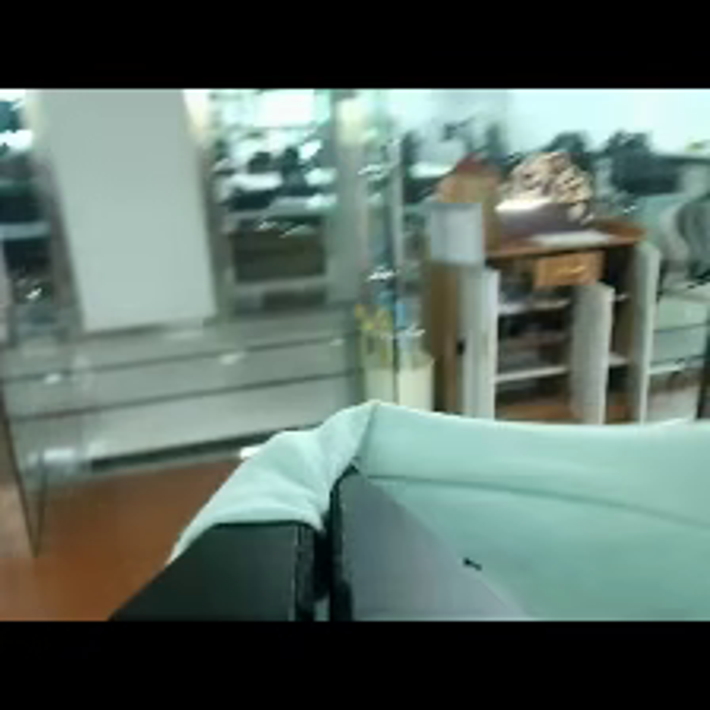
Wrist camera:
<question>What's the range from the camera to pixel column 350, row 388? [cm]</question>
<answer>Estimated at 301 centimetres.</answer>
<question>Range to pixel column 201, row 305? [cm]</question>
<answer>I'd say 265 centimetres.</answer>
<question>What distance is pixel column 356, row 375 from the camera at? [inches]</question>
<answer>Depth: 118 inches.</answer>
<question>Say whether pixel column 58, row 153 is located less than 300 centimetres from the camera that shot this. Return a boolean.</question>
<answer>true</answer>
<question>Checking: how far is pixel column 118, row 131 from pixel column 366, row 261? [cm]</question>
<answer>That's roughly 98 centimetres.</answer>
